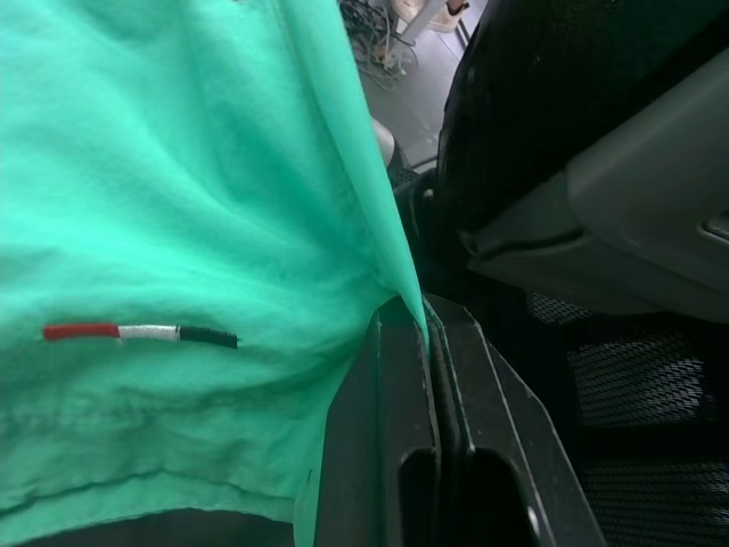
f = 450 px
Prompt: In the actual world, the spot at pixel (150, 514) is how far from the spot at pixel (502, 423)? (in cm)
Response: 7.7 cm.

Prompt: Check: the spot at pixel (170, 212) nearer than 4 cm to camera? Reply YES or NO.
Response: NO.

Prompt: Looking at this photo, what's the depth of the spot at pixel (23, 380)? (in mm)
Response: 78 mm.

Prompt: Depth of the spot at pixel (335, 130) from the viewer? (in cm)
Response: 7.7 cm.

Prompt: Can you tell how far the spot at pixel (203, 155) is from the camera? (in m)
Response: 0.093 m.

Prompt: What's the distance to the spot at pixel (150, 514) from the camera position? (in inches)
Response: 3.6 in.

